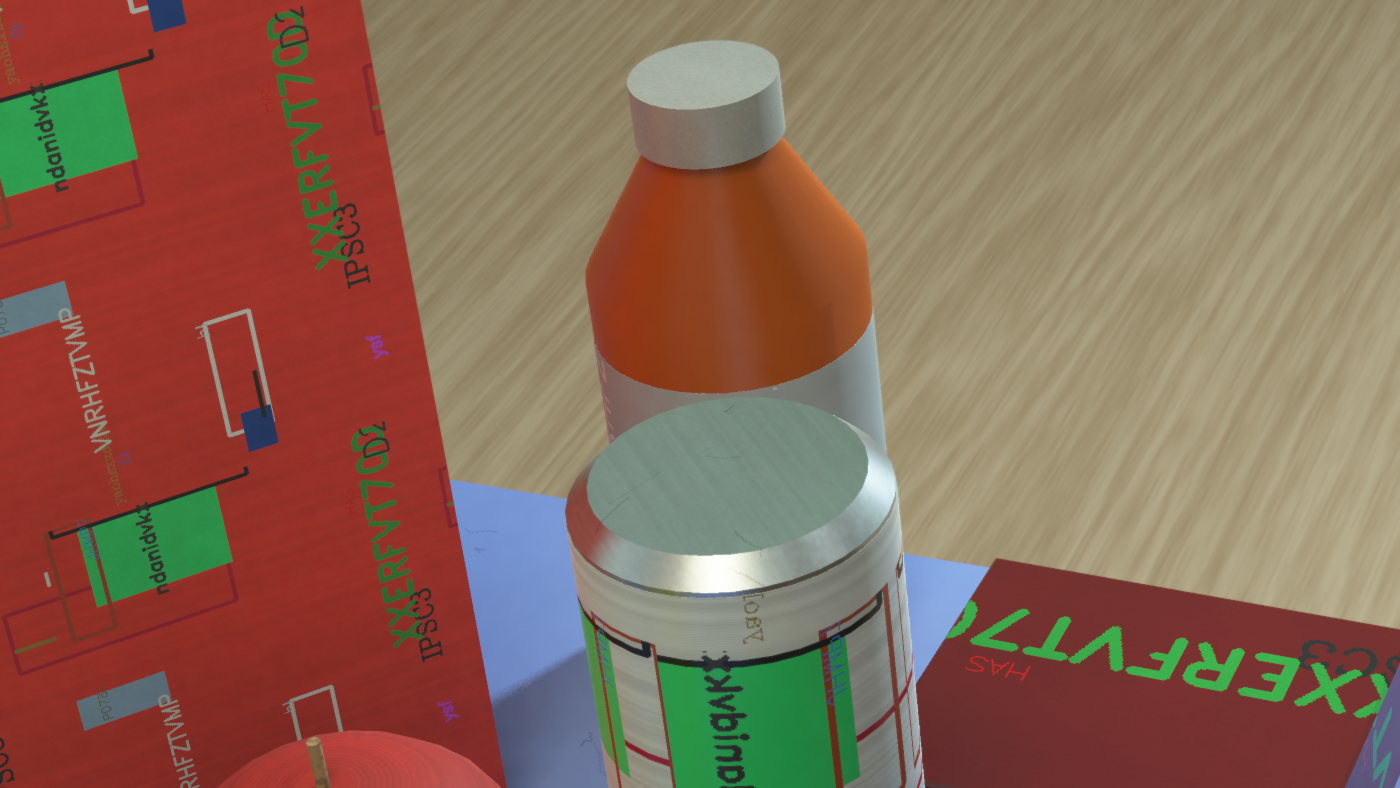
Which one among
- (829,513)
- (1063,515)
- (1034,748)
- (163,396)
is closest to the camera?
(829,513)

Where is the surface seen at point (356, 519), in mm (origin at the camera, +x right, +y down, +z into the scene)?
(-65, 24, 573)

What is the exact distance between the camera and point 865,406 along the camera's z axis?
622 millimetres

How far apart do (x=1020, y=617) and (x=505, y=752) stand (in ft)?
0.376

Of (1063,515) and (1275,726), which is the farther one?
(1063,515)

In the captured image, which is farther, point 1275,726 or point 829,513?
point 1275,726

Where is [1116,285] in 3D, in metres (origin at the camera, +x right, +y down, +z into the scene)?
(0.276, -0.072, 2.020)

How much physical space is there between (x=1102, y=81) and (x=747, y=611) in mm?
1850

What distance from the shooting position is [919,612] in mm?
672

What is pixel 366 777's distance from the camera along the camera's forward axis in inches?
21.06

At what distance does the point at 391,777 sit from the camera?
1.757 ft

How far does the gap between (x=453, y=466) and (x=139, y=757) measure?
1347 mm

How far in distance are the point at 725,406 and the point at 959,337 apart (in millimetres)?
1496

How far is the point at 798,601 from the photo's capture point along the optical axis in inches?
18.37

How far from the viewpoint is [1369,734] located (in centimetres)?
57.5

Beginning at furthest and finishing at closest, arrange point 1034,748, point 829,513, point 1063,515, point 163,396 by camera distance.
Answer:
1. point 1063,515
2. point 1034,748
3. point 163,396
4. point 829,513

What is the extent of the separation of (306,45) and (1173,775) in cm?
20.9

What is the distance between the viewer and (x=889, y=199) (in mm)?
2155

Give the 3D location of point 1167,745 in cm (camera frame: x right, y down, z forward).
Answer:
(8.8, 6.6, 57.7)

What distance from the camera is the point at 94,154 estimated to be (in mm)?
517

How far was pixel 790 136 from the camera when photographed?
2253 mm

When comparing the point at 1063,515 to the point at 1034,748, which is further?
the point at 1063,515

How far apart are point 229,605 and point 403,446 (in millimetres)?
44
